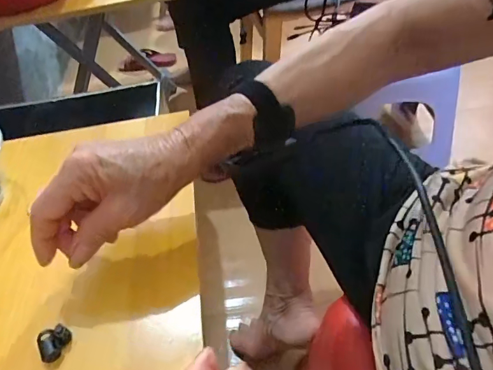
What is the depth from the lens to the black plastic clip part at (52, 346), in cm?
28.3
